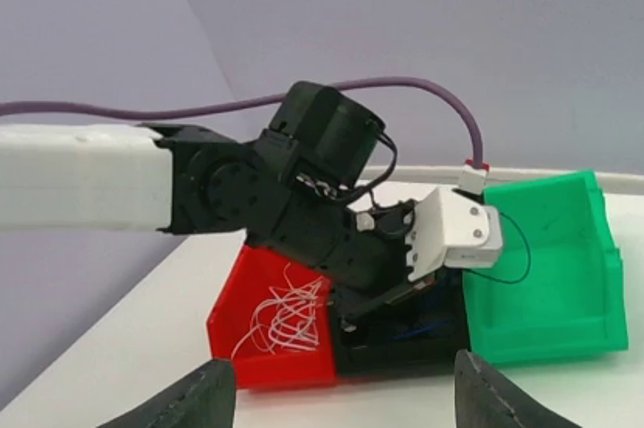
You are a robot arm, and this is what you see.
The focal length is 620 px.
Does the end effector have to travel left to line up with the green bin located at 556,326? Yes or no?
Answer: No.
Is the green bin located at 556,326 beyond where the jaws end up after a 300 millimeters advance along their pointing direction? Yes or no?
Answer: No.
